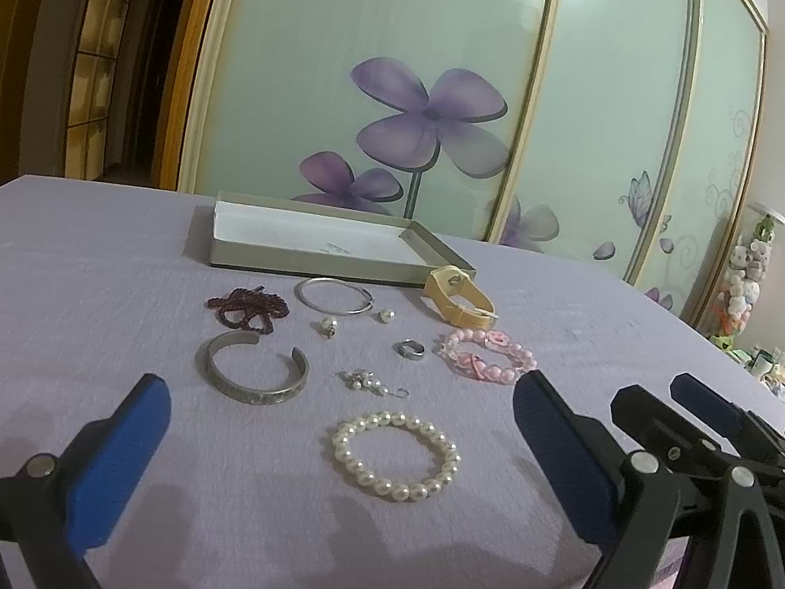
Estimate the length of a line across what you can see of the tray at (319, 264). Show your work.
Real span: about 31.4 cm
Edges: (211, 228), (461, 257)
Span in the image = sqrt((461 - 211)^2 + (257 - 228)^2) = 252 px
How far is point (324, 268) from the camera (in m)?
0.413
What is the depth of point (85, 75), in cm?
224.5
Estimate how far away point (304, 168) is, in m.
0.955
